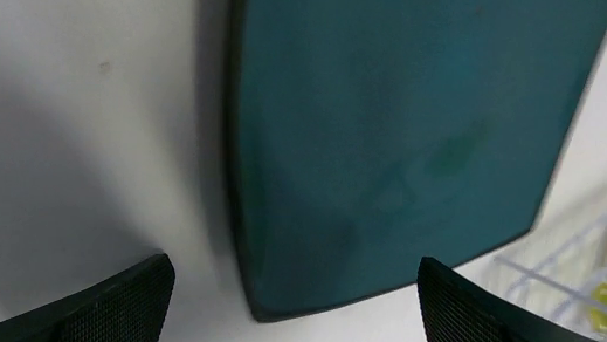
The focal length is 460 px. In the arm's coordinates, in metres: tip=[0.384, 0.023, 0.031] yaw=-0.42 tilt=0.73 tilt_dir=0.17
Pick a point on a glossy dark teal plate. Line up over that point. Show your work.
Glossy dark teal plate: pixel (412, 62)
Spot straight below the gripper: (279, 254)
Error right in the picture: about 0.054 m
Error up in the picture: about 0.057 m
Picture right, in the arm's axes = (cos(yaw), sin(yaw)) = (cos(-0.42), sin(-0.42)) = (0.913, -0.408)
Picture up, in the arm's axes = (-sin(yaw), cos(yaw)) = (0.408, 0.913)
Move = error right * picture right + error up * picture up = 0.054 * (0.913, -0.408) + 0.057 * (0.408, 0.913) = (0.073, 0.030) m
Target = tip + move = (0.384, 0.023) + (0.073, 0.030) = (0.457, 0.053) m
Length of the move = sqrt(0.073^2 + 0.030^2) = 0.079 m
Lined up before the move (within 0.02 m)? 0.079 >= 0.02, so no
